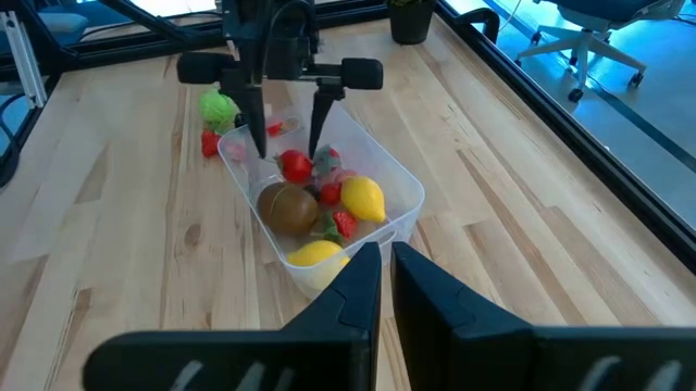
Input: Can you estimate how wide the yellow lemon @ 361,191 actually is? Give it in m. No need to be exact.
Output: ~0.04 m
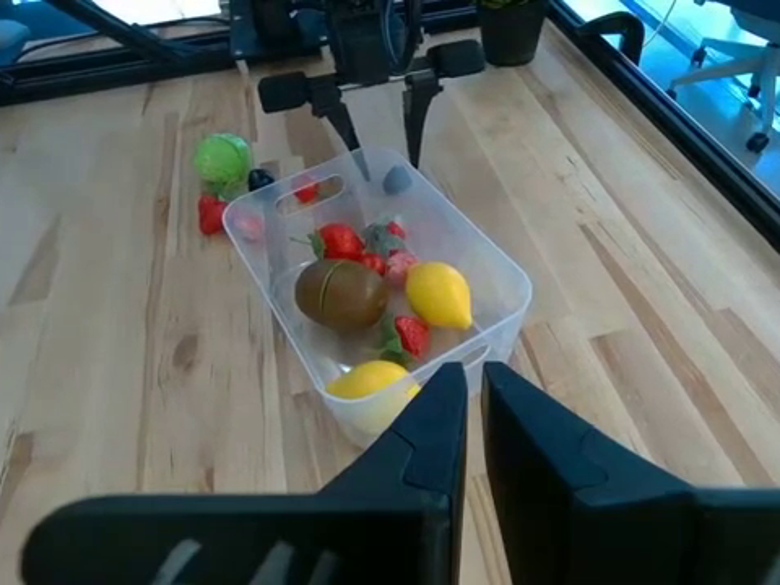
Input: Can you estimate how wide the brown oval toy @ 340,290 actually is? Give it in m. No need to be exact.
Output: ~0.06 m
